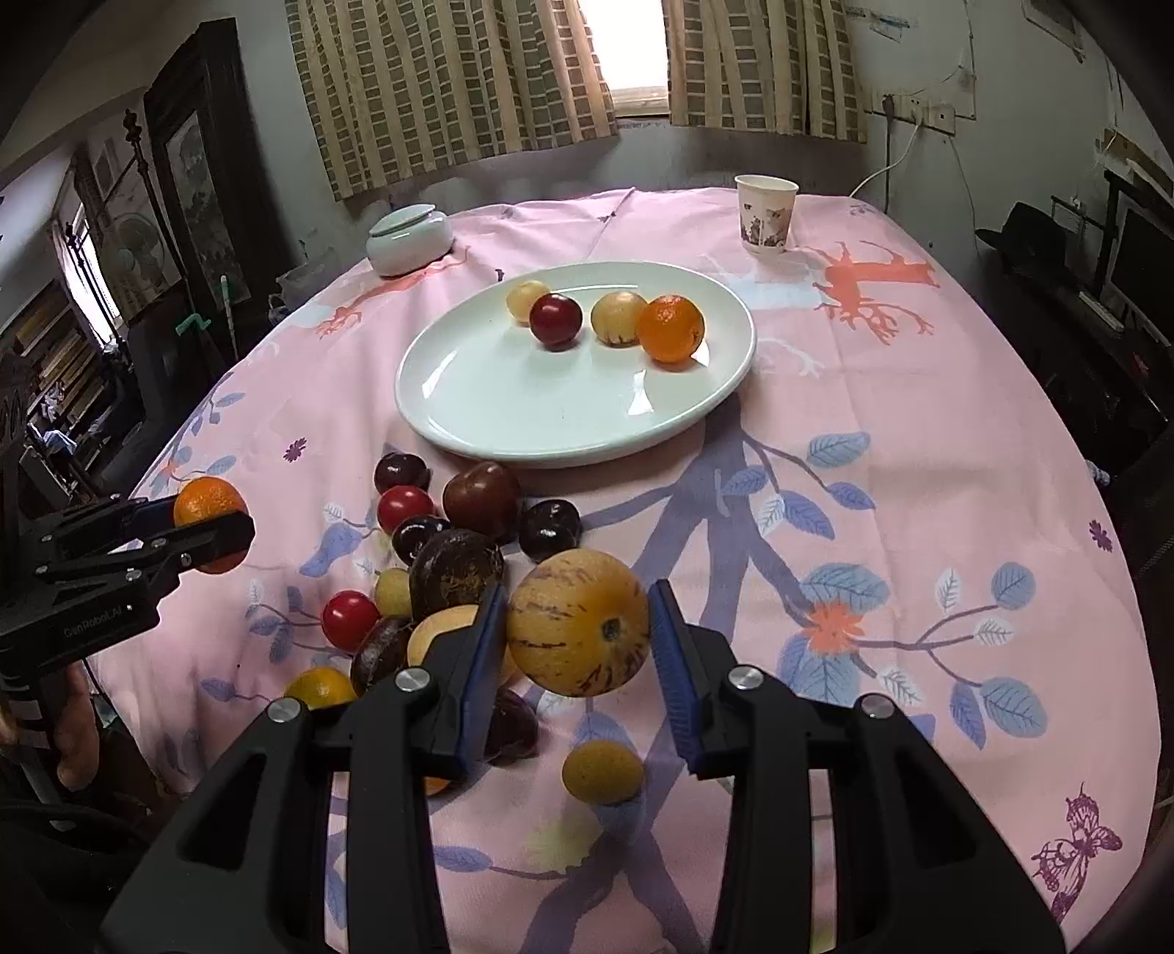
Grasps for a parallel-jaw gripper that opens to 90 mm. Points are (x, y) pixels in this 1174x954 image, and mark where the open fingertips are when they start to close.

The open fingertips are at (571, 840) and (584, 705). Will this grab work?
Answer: Yes

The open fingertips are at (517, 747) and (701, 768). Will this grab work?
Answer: No

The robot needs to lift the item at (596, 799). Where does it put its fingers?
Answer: [[572, 826], [633, 721]]

